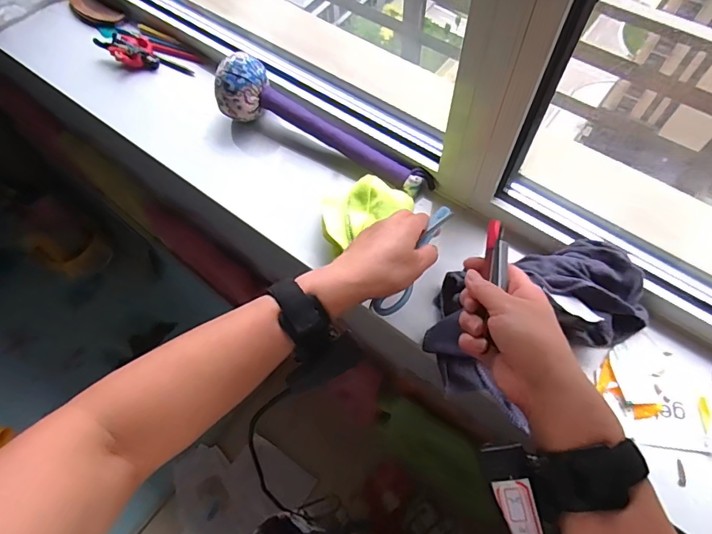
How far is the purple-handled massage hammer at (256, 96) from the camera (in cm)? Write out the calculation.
Edges: (217, 66), (416, 197)
Real size parallel to the image plane ≈ 30.2 cm
Apparent size = √((416 − 217)² + (197 − 66)²) = 238 px
Focal length ≈ 440 px
Distance from the camera = focal length × real size / apparent size = 440 × 30.2 / 238 = 55.8 cm
